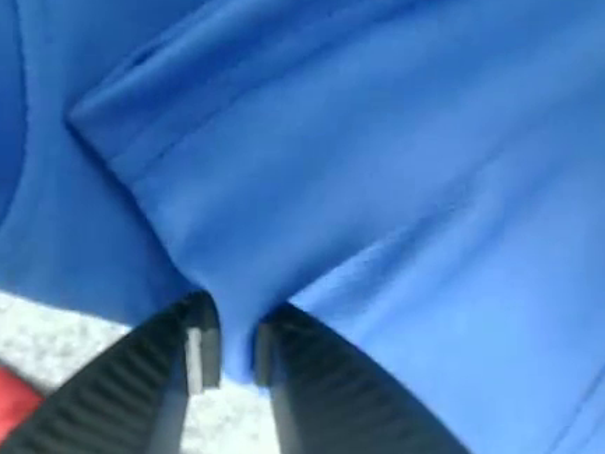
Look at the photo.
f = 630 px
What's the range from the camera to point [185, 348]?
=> roughly 4.6 inches
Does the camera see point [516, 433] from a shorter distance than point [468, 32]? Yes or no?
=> no
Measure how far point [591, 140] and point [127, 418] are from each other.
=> roughly 3.9 inches
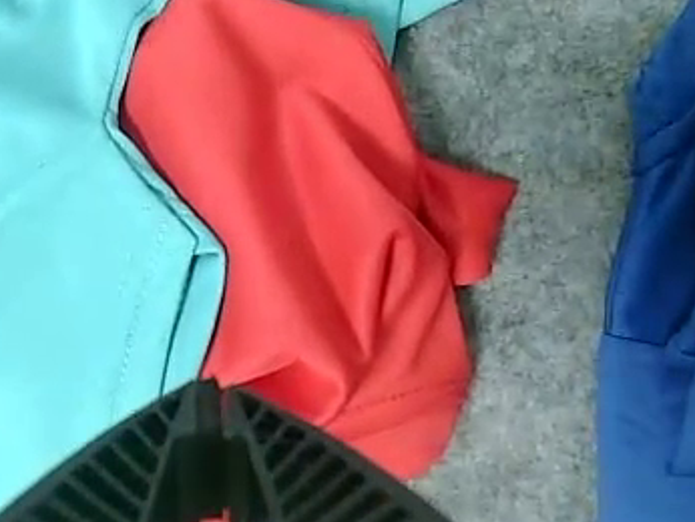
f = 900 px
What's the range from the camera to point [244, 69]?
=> roughly 9.4 inches
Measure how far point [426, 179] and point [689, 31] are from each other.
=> roughly 3.4 inches
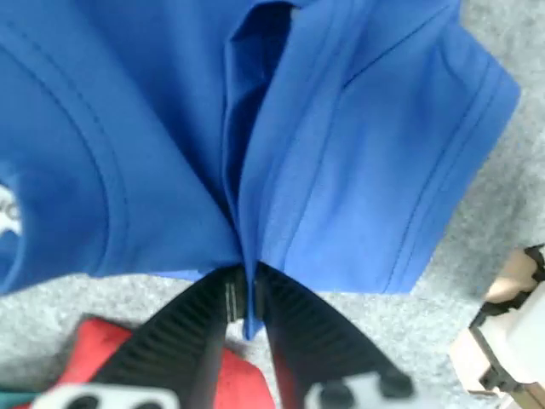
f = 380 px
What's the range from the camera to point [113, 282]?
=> roughly 6.2 inches
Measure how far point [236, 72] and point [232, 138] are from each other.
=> roughly 0.8 inches
